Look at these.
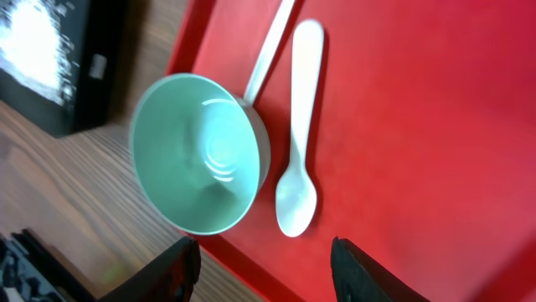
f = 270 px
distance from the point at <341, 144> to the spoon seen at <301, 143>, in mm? around 30 mm
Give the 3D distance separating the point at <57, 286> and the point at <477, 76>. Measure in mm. around 517 mm
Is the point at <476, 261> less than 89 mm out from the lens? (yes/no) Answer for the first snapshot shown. no
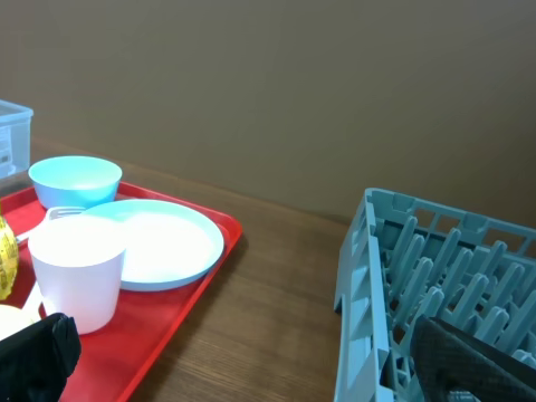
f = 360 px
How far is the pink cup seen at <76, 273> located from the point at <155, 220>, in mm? around 235 mm
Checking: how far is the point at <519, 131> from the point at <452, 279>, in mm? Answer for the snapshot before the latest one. around 106 mm
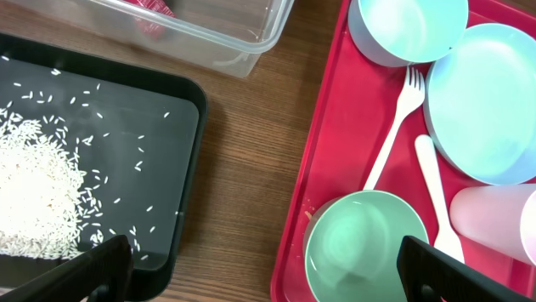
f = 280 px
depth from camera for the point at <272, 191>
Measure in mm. around 282 mm
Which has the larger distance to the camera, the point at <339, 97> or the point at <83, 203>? the point at <339, 97>
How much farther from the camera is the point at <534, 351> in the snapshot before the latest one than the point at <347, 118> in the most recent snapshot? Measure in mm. 76 mm
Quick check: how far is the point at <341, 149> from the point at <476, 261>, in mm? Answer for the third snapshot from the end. around 115 mm
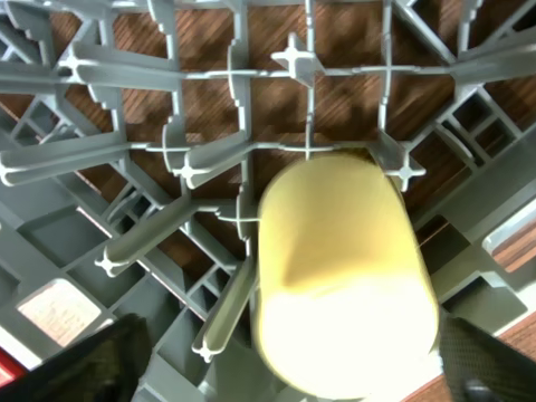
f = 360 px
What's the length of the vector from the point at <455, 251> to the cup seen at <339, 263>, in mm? around 80 mm
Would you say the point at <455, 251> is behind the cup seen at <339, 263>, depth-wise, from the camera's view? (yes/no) yes
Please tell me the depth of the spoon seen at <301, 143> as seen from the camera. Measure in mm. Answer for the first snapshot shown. around 204 mm
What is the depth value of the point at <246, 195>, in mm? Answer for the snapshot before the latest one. around 277 mm
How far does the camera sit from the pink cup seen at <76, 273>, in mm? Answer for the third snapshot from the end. around 263 mm
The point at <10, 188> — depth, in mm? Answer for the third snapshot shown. around 237 mm
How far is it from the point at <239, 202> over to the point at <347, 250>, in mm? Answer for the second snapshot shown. around 219 mm
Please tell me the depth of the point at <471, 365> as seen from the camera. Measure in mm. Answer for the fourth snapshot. around 76 mm
